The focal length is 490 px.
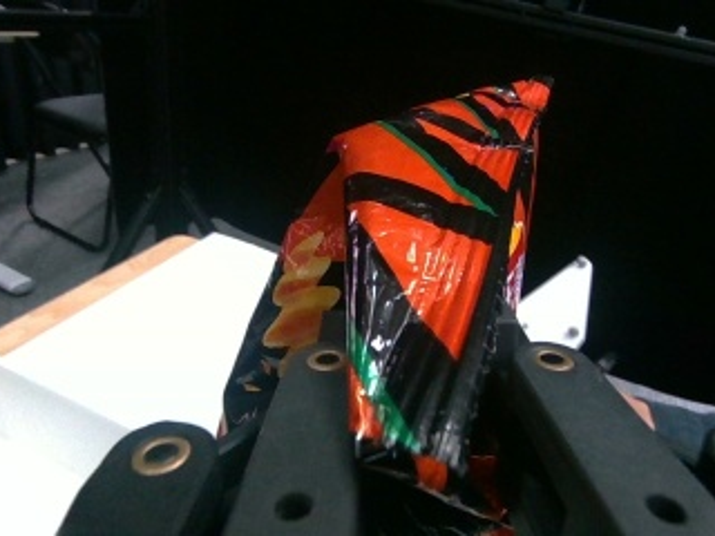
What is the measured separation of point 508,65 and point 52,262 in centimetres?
154.3

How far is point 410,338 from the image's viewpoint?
2.82 inches

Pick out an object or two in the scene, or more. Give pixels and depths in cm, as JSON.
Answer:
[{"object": "chip bag", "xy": [430, 257], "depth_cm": 8.1}]

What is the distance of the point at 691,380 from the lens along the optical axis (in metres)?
1.13

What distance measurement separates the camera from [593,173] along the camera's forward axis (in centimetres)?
107.3

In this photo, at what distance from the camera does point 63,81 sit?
226.1cm

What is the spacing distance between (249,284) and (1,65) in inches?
84.95

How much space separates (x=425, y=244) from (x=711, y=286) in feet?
4.02

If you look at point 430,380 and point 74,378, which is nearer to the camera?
point 430,380

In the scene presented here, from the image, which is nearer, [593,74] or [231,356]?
[231,356]

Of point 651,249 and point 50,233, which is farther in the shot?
point 50,233

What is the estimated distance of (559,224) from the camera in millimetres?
1147

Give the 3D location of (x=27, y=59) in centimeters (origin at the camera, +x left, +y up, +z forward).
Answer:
(142.6, 90.5, 211.2)

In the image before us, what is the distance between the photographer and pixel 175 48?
1354 mm

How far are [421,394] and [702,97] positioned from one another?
1.15 metres

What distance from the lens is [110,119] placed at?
1.42 m

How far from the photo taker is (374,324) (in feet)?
0.24

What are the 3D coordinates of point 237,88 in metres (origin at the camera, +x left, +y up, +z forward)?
(0.340, 0.514, 1.391)
